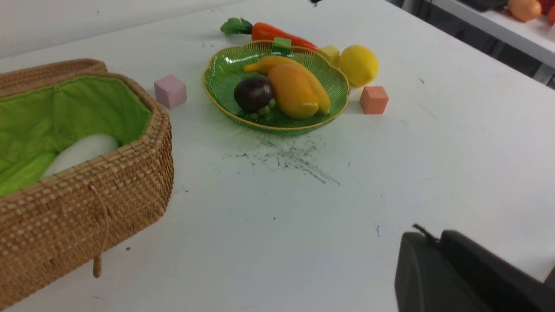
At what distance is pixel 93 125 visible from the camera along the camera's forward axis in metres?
0.504

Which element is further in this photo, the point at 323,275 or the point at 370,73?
the point at 370,73

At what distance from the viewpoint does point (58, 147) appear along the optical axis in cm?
49.1

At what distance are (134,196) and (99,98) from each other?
0.493 feet

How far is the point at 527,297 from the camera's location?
0.085m

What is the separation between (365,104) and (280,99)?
164 mm

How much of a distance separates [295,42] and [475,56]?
43.5cm

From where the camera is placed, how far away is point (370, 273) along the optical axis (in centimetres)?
46.7

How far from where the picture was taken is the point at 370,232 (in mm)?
509

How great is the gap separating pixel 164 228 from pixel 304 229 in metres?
0.172

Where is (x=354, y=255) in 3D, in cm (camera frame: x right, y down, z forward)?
(9.1, 11.7, 48.1)

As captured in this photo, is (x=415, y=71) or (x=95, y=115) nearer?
(x=95, y=115)

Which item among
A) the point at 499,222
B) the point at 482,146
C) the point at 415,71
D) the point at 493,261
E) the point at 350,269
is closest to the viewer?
the point at 493,261

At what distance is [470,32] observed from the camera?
1.185m

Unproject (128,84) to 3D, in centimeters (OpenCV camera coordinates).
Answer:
(-17.9, -9.0, 46.2)

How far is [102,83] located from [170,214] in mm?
178

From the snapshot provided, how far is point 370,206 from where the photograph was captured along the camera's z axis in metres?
0.541

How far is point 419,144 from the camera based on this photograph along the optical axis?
25.70 inches

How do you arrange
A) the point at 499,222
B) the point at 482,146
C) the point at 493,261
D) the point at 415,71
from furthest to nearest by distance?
the point at 415,71 > the point at 482,146 > the point at 499,222 > the point at 493,261

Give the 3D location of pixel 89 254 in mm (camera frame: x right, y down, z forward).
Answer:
(-205, 101, 423)

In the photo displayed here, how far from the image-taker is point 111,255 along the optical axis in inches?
17.23

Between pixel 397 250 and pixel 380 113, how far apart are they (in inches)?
11.05

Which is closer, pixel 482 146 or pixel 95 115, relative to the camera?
pixel 95 115
